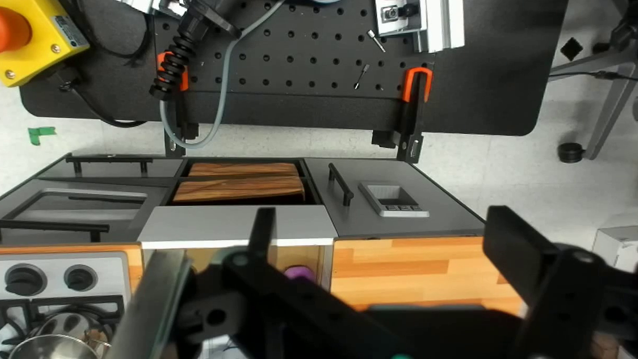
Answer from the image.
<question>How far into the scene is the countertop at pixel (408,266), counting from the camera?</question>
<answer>The camera is 28.1 in from the countertop at pixel (408,266).</answer>
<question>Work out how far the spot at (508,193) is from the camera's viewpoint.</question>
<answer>Depth: 57.8 in.</answer>
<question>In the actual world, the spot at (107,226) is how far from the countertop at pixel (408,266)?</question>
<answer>Somewhere around 22.0 in.</answer>
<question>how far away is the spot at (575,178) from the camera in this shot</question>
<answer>Somewhere near 58.8 in.</answer>
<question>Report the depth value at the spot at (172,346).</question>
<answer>It's 3.3 in away.</answer>
